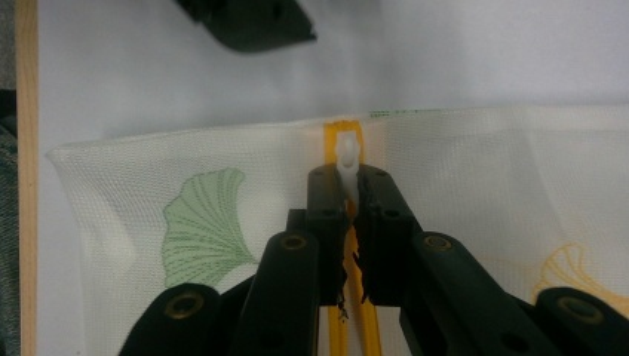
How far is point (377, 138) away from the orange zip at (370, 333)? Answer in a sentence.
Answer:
My estimate is 67 millimetres.
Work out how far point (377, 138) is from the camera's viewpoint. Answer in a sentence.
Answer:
Its depth is about 122 millimetres.
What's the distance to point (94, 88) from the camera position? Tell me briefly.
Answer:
Looks like 127 millimetres.
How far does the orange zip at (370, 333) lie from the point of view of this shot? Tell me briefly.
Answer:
Roughly 103 millimetres.
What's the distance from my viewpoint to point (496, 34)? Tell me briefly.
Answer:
Looks like 139 millimetres.
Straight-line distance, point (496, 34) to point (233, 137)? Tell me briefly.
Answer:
Roughly 121 millimetres in a straight line.
